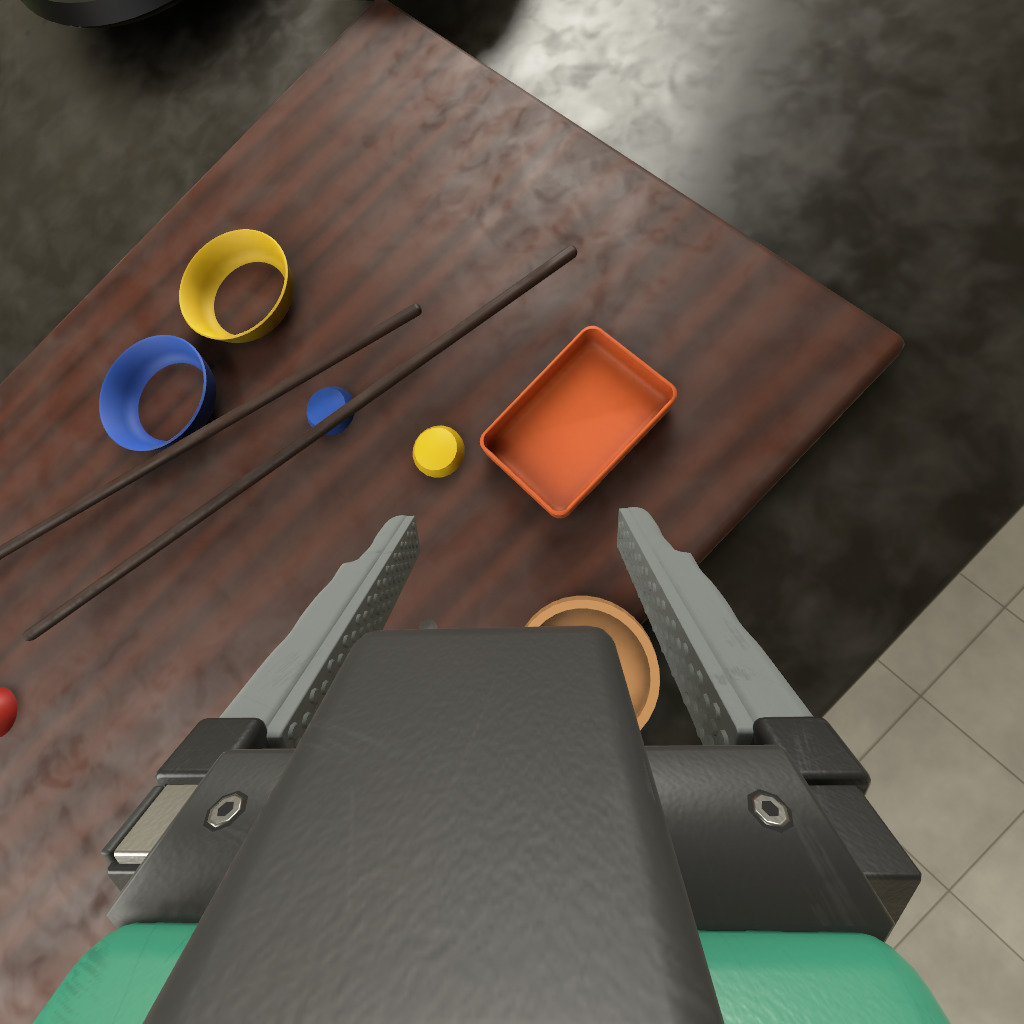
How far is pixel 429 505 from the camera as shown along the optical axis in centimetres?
34.0

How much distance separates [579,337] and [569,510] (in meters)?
0.135

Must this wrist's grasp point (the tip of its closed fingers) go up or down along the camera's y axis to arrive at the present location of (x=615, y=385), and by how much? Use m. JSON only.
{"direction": "up", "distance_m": 0.108}

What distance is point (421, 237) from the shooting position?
0.380 metres

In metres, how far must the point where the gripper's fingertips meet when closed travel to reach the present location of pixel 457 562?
0.170

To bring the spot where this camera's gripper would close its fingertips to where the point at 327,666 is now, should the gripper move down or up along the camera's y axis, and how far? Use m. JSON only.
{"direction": "down", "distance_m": 0.027}

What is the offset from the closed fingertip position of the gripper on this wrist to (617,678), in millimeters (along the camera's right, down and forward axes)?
(9, 9, -127)

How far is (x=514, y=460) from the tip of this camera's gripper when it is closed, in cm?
17.1

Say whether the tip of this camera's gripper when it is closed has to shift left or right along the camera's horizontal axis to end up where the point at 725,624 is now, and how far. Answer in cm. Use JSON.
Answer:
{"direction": "right", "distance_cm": 4.7}

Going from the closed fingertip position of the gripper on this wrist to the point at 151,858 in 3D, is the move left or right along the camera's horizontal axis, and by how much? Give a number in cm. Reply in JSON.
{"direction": "left", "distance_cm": 4.4}

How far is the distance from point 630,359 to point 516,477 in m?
0.125

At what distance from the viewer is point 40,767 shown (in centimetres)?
35.6

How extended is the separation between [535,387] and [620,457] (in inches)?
3.43

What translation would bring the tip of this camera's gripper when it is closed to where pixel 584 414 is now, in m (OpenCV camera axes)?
(0.056, -0.085, 0.161)

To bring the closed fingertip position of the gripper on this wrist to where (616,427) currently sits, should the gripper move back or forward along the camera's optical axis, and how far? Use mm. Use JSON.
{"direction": "forward", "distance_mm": 156}

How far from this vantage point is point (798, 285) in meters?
0.323

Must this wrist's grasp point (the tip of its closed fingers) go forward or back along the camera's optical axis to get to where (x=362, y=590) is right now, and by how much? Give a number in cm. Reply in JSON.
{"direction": "back", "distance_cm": 5.1}

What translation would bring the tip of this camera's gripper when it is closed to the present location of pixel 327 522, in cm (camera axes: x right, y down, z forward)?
(-15.8, 0.1, 18.3)

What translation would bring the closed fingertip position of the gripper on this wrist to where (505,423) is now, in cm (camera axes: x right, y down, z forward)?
(-0.7, -7.8, 16.4)

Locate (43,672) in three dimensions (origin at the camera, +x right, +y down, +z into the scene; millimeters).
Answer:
(-417, 143, 369)
